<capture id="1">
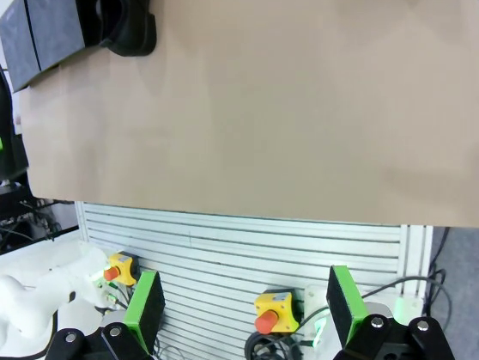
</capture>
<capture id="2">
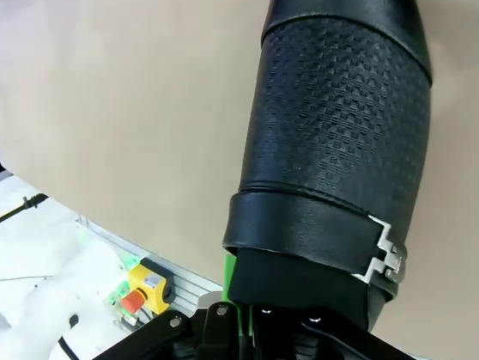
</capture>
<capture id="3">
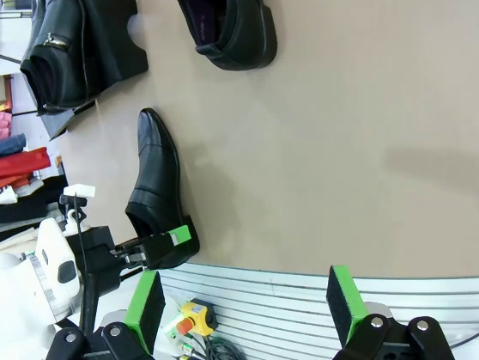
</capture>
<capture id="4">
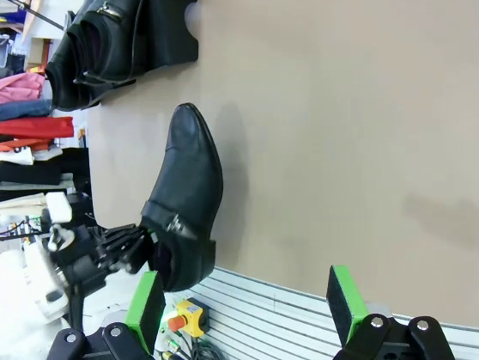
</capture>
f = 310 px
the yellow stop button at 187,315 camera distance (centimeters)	75
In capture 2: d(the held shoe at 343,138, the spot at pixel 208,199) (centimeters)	16
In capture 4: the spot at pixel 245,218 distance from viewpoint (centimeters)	47
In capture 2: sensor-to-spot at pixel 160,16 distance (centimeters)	20
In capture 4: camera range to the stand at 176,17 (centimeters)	48
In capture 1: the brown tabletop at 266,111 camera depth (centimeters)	44
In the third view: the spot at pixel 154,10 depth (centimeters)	48
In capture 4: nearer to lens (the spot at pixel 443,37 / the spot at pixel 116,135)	spot at pixel 443,37
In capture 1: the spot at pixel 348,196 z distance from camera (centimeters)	40
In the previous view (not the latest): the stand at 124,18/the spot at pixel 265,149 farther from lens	stand at 124,18
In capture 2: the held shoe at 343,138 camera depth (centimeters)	11
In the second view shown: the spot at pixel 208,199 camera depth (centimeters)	25
